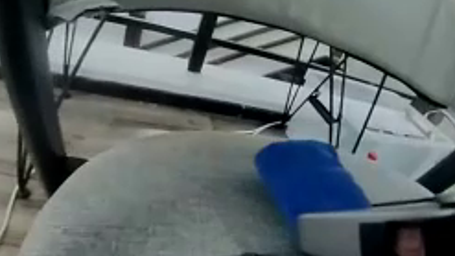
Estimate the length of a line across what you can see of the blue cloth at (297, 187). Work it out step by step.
True size ≈ 5.3 cm
Opposite edges: (274, 202), (339, 163)
Apparent size = √((339 − 274)² + (202 − 163)²) = 76 px
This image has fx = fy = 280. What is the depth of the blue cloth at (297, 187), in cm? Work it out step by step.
Distance from the camera = focal length × true size ÷ apparent size = 280 × 5.3 ÷ 76 = 19.5 cm
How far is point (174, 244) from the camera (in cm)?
14.5
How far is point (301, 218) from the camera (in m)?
0.16
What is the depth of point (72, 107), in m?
0.83
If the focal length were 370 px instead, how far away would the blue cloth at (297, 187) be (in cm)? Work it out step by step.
Distance from the camera = focal length × true size ÷ apparent size = 370 × 5.3 ÷ 76 = 25.8 cm
